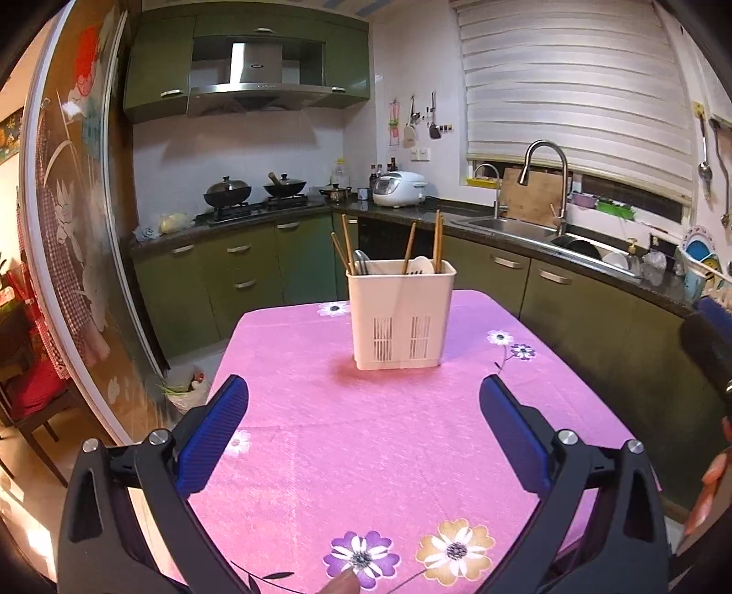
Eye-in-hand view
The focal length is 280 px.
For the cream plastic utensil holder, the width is 135mm.
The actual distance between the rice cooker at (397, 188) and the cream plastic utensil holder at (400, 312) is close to 1282mm.
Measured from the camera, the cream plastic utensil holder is 379mm away.
